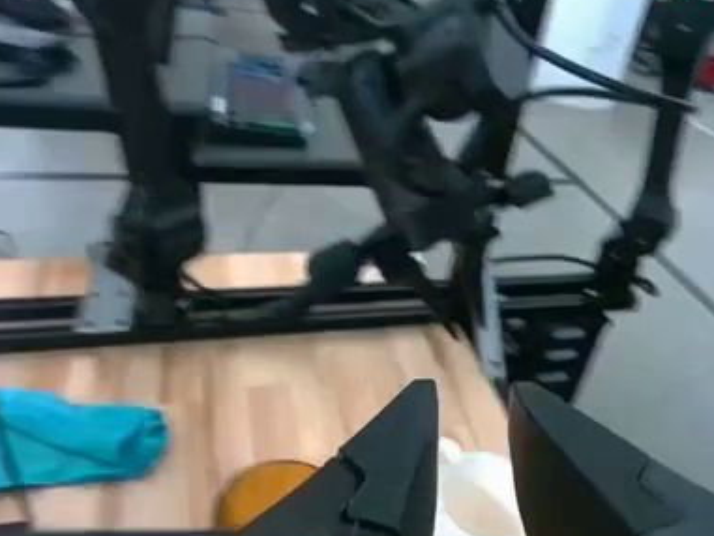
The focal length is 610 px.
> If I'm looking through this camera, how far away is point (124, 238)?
0.660m
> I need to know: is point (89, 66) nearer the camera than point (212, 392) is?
No
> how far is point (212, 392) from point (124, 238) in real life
0.184m
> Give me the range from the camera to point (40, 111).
0.895m
